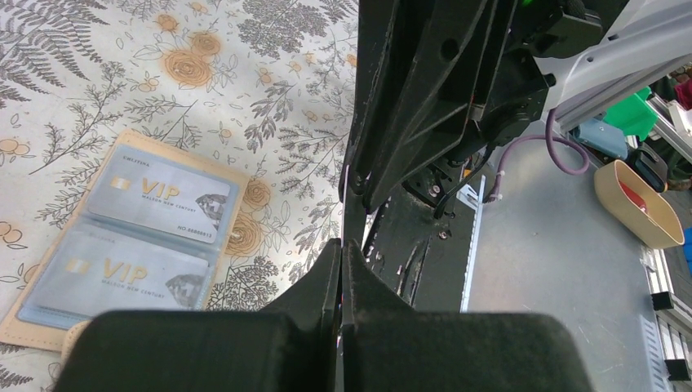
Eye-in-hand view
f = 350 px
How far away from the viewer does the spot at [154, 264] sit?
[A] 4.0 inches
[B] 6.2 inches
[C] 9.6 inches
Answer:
C
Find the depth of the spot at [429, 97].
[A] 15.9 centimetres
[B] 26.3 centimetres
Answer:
A
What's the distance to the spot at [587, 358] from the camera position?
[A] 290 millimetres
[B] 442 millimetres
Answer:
B
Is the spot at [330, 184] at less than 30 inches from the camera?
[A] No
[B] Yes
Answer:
B
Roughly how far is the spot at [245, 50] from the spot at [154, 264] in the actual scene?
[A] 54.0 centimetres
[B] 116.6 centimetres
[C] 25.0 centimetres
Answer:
C
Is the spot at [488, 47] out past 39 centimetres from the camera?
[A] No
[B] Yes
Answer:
A
